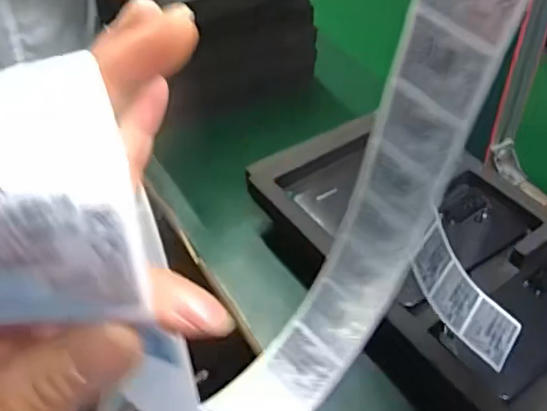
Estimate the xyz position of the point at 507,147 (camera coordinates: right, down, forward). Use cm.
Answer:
(28.9, -7.1, 70.5)

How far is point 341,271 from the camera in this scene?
0.357m

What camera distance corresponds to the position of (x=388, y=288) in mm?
338

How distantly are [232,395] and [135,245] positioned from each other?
264 millimetres

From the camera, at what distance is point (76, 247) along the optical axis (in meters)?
0.129

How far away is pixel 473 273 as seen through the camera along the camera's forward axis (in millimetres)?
574

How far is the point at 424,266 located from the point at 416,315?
0.112 metres

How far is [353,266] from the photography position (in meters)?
0.349

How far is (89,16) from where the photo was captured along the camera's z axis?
29.22 inches

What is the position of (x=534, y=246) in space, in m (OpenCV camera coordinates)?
(0.260, 0.039, 0.570)

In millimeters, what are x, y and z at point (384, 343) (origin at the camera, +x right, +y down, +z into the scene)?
(101, 122, 530)

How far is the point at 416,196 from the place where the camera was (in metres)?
0.289

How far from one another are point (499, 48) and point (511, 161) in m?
0.538

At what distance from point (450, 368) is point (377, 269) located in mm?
192

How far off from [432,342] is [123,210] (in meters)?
0.415

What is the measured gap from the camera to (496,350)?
0.425 m

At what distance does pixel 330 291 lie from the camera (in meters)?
0.367

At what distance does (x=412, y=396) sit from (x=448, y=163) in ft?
1.051
